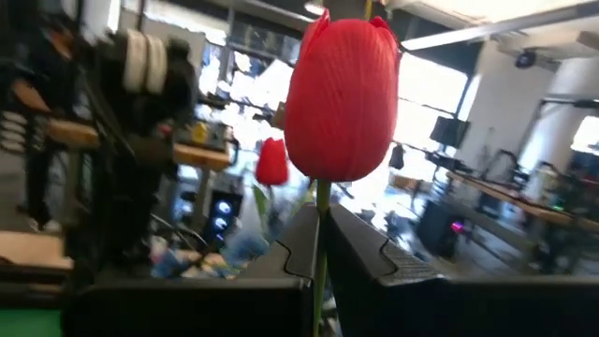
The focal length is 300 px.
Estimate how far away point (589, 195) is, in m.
2.65
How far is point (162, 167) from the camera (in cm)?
29.4
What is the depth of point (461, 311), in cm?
3.6
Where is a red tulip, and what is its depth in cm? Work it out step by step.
Pixel: (342, 97)
Endpoints: (333, 181), (351, 20)
Size in pixels = sqrt((351 - 333)^2 + (181 - 20)^2) = 162 px
Real size ≈ 4.9 cm
Depth = focal length * real size / size in pixels = 300 * 4.9 / 162 = 9.1 cm
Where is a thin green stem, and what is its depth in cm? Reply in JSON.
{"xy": [323, 183], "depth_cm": 10.0}
